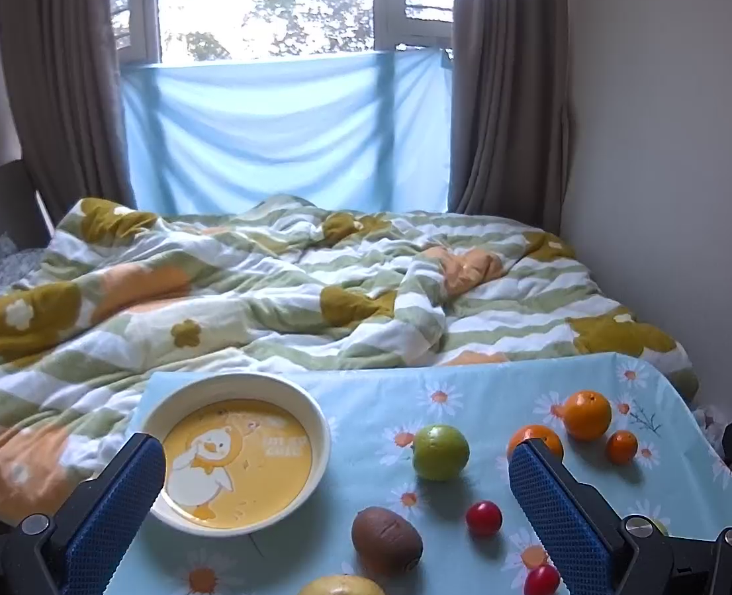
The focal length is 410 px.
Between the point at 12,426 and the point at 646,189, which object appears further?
the point at 646,189

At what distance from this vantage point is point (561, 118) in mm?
1281

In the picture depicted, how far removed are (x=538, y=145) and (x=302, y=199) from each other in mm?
940

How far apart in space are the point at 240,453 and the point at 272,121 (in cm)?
139.6

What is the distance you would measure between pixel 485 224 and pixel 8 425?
1485mm

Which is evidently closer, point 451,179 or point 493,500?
point 493,500

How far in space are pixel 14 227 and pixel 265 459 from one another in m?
1.479

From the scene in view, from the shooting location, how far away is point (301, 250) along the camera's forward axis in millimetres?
1200

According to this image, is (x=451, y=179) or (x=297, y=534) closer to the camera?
(x=297, y=534)

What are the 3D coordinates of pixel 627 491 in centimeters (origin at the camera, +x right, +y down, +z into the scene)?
(28.0, 19.7, 32.9)

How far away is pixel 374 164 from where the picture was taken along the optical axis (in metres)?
1.593

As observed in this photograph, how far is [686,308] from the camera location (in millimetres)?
816

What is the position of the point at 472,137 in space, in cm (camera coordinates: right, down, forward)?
(40.5, -60.3, 142.5)

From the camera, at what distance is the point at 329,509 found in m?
0.332

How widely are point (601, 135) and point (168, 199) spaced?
1672 millimetres

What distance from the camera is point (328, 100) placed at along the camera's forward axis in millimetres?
1446

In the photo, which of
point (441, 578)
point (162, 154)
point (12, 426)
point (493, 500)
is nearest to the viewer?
point (441, 578)

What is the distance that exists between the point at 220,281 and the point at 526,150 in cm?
121.4

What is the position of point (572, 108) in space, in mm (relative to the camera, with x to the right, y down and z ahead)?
(769, -704, 1258)

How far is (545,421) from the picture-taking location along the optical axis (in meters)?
0.421

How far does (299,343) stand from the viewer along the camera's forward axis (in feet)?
2.718

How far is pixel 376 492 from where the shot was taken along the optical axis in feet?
1.151

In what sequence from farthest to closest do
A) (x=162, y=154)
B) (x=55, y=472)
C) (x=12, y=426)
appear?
1. (x=162, y=154)
2. (x=12, y=426)
3. (x=55, y=472)
